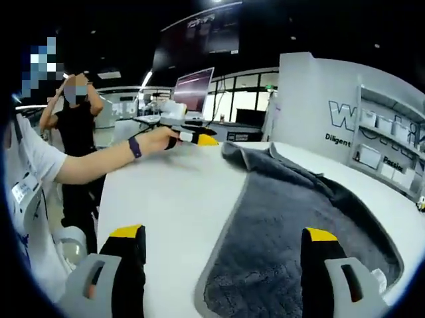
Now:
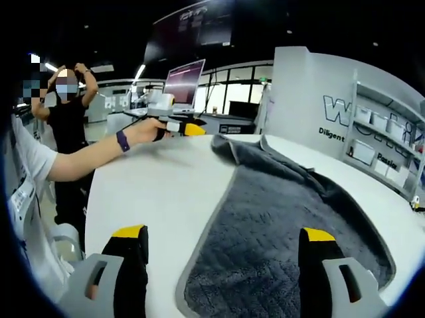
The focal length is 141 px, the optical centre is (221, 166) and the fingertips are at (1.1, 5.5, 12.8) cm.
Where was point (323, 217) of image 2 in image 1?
[333, 219]
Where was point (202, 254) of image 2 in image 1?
[221, 256]
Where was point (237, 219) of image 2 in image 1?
[252, 222]
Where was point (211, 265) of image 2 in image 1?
[229, 266]
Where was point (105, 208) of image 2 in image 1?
[118, 212]
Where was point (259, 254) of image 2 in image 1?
[275, 254]
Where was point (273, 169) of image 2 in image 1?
[284, 175]
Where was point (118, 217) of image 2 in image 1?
[129, 220]
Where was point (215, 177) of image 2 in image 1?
[227, 184]
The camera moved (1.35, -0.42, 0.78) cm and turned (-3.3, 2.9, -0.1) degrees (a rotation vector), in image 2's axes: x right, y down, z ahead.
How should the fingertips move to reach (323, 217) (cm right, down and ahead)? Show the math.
Same point in image 1: (333, 219)
Lens distortion: too large to triangulate
Depth: about 19.7 cm
Right of the camera: about 18.9 cm
Down from the camera: about 9.5 cm
From the fingertips = (right, down, depth) - fingertips = (18.9, 9.5, 19.7) - (1.1, 5.5, 12.8) = (17.8, 4.0, 6.9) cm
Would closing now pinch that exact spot? no
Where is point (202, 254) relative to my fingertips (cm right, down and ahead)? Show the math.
Same point in image 1: (221, 256)
Lens distortion: too large to triangulate
Depth: about 13.6 cm
Right of the camera: about -2.1 cm
Down from the camera: about 10.1 cm
From the fingertips = (right, down, depth) - fingertips = (-2.1, 10.1, 13.6) - (1.1, 5.5, 12.8) = (-3.2, 4.6, 0.8) cm
Would closing now pinch that exact spot? no
